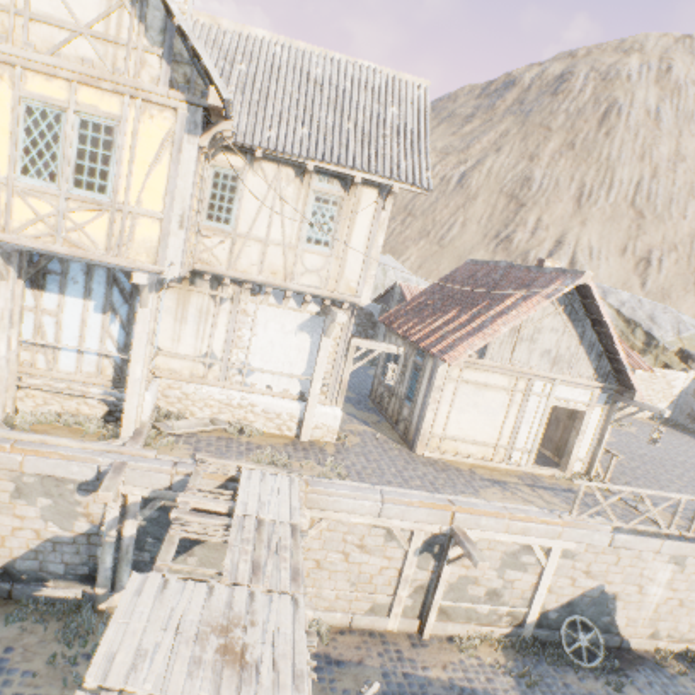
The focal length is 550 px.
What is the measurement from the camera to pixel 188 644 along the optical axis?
6136mm

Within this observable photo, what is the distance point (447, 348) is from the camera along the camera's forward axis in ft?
51.0

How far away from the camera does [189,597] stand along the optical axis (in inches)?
275

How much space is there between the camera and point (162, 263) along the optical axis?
1022 centimetres

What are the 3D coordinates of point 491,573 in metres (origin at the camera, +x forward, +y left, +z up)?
(13.08, -3.50, -5.57)

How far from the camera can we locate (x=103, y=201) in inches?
388

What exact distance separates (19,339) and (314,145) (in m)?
8.00

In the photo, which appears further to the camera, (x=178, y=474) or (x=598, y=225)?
(x=598, y=225)

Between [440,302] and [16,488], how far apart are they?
14.2 metres

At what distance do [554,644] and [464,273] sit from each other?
1285cm

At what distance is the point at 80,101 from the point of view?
31.3 ft

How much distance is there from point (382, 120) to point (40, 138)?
324 inches

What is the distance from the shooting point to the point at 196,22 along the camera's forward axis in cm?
1412

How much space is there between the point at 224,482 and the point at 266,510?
5.74ft

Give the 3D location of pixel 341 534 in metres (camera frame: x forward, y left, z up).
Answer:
(12.08, 0.15, -4.29)

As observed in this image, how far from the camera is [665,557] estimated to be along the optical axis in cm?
1400

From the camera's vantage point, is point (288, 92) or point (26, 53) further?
point (288, 92)

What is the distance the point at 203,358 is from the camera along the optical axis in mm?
14364

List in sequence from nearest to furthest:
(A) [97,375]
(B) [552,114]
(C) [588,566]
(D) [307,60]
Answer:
(A) [97,375] < (C) [588,566] < (D) [307,60] < (B) [552,114]

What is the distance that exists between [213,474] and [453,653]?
715 centimetres

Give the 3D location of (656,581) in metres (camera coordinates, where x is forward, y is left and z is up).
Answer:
(14.12, -8.04, -6.17)

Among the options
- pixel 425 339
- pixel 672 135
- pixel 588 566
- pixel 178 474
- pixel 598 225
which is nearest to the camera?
pixel 178 474
